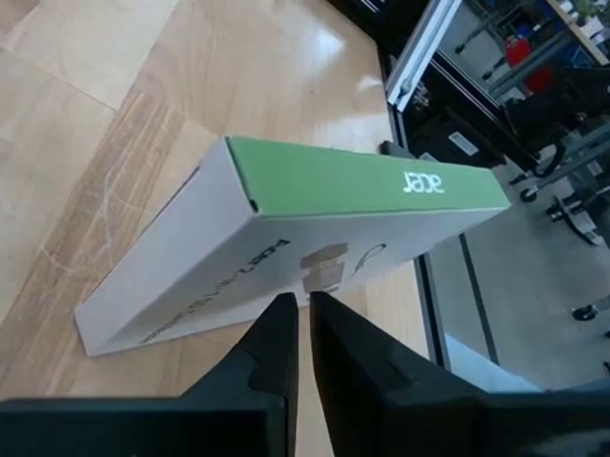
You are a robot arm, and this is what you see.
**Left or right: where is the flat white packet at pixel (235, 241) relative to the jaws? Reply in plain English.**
With respect to the fingers, the flat white packet at pixel (235, 241) is located on the left.

